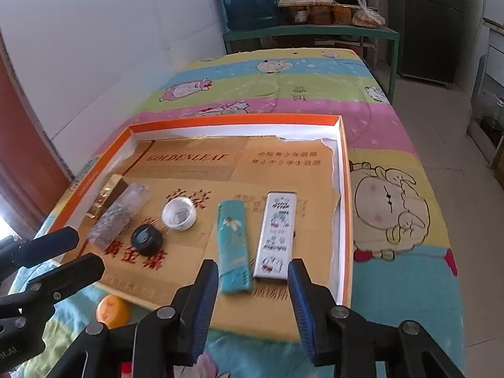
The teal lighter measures 2.2cm across.
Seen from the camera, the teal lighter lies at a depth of 16.8cm.
